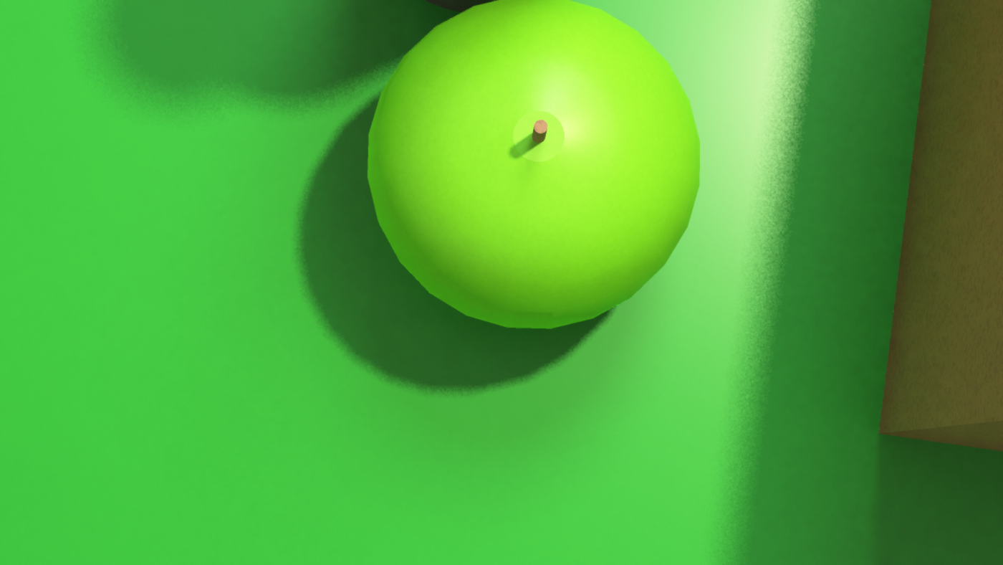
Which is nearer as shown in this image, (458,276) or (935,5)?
(458,276)

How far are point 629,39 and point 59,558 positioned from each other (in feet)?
0.529

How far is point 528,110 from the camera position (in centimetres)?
36.0

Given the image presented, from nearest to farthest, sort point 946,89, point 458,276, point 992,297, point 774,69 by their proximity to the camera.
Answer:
point 992,297
point 458,276
point 946,89
point 774,69

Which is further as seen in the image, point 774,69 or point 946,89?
point 774,69

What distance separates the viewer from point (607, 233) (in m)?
0.364

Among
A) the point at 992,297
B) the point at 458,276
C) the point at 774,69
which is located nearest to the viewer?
the point at 992,297

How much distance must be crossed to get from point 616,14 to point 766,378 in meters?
0.085

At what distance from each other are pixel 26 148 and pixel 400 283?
0.085 meters

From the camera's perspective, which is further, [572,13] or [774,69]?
[774,69]

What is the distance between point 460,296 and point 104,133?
0.312ft

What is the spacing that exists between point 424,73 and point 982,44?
0.348 ft

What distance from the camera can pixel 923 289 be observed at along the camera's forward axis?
1.286 feet

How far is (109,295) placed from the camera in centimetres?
41.6

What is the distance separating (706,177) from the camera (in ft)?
1.380

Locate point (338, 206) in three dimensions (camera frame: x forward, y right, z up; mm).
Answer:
(419, -35, 16)

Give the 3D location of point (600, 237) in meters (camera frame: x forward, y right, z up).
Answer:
(0.364, 0.018, 0.008)

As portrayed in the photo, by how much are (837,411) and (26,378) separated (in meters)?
0.172

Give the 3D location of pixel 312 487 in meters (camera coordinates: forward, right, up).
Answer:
(0.413, -0.040, -0.043)

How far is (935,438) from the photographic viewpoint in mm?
403

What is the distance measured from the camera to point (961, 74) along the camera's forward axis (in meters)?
0.386

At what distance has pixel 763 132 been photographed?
0.422 m

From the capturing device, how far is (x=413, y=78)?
372mm
